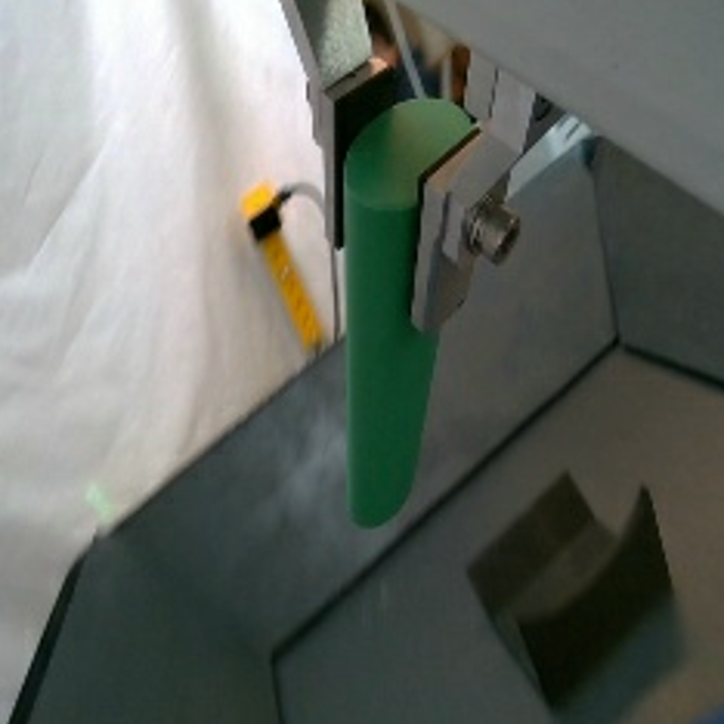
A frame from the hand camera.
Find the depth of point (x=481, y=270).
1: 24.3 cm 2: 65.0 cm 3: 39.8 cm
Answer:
2: 65.0 cm
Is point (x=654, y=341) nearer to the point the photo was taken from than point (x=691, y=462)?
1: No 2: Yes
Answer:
1: No
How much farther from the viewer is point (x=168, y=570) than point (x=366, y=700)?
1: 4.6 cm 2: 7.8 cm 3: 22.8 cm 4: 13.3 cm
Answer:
4: 13.3 cm
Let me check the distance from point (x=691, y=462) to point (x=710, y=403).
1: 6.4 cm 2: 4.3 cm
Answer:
1: 6.4 cm
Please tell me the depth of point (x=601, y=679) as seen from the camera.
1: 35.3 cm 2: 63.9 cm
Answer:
1: 35.3 cm
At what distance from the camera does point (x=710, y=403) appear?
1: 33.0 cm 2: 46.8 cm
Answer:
2: 46.8 cm
